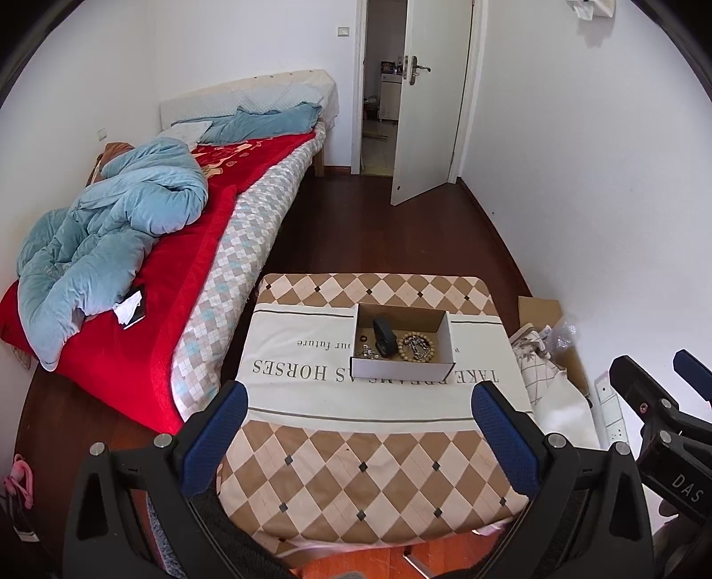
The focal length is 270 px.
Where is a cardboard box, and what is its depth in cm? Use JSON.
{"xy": [431, 322], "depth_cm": 54.6}
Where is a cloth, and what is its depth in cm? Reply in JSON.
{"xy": [167, 189], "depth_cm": 64.9}
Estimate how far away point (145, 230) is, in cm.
63.0
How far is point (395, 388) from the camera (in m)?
0.48
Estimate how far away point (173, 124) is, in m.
1.61
